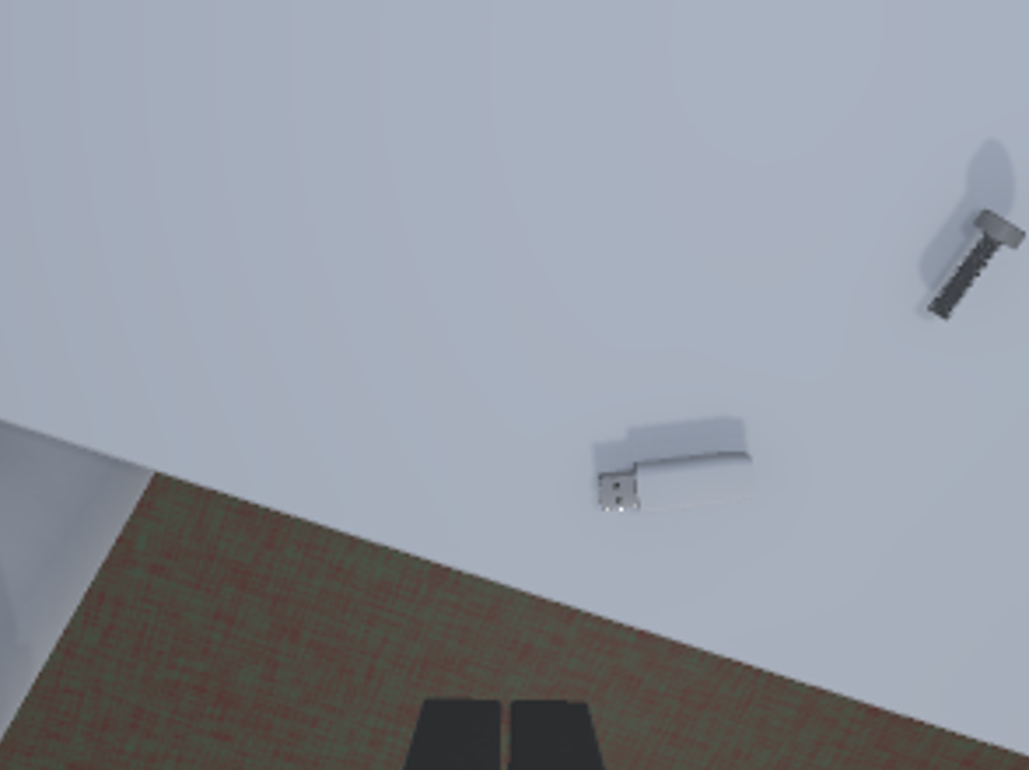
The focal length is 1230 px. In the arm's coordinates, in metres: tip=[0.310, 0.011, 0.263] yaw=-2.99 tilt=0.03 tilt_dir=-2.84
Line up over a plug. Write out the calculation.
Plug: at (680, 481)
Where the gripper would land: (484, 183)
Error right in the picture: about 0.066 m
Error up in the picture: about -0.097 m
Picture right, in the arm's axes = (cos(yaw), sin(yaw)) = (cos(-2.99), sin(-2.99)) = (-0.989, -0.151)
Picture up, in the arm's axes = (-sin(yaw), cos(yaw)) = (0.151, -0.989)
Move = error right * picture right + error up * picture up = 0.066 * (-0.989, -0.151) + (-0.097) * (0.151, -0.989) = (-0.080, 0.086) m
New position = tip + move = (0.310, 0.011) + (-0.080, 0.086) = (0.230, 0.097) m
Distance to move = sqrt((-0.080)^2 + 0.086^2) = 0.117 m
Lined up before the move (within 0.02 m)? 0.117 >= 0.02, so no
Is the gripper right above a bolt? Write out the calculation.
Bolt: at (978, 260)
Where the gripper would land: (484, 183)
Error right in the picture: about 0.154 m
Error up in the picture: about -0.020 m
Picture right, in the arm's axes = (cos(yaw), sin(yaw)) = (cos(-2.99), sin(-2.99)) = (-0.989, -0.151)
Picture up, in the arm's axes = (-sin(yaw), cos(yaw)) = (0.151, -0.989)
Move = error right * picture right + error up * picture up = 0.154 * (-0.989, -0.151) + (-0.020) * (0.151, -0.989) = (-0.155, -0.003) m
New position = tip + move = (0.310, 0.011) + (-0.155, -0.003) = (0.155, 0.008) m
Distance to move = sqrt((-0.155)^2 + (-0.003)^2) = 0.155 m
Lined up (within 0.02 m)? 0.155 >= 0.02, so no
